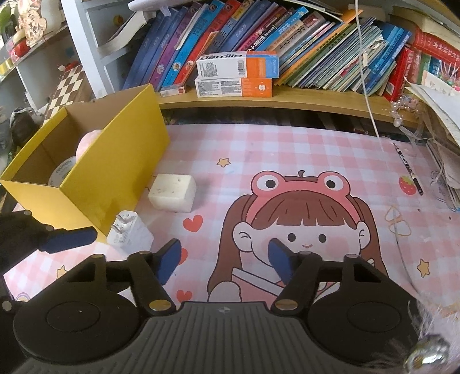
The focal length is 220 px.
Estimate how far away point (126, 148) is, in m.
0.252
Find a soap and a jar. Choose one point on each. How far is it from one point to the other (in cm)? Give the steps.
Soap: pixel (172, 192), depth ~ 25.7 cm
Jar: pixel (62, 170), depth ~ 31.6 cm
Gap in the image plane ~ 24.1 cm
Depth gap = 31.6 - 25.7 = 5.9 cm
Straight-line distance = sqrt(gap in the image plane**2 + depth gap**2) = sqrt(24.1**2 + 5.9**2) = 24.8 cm
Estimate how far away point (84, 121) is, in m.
0.357
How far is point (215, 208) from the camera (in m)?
0.268
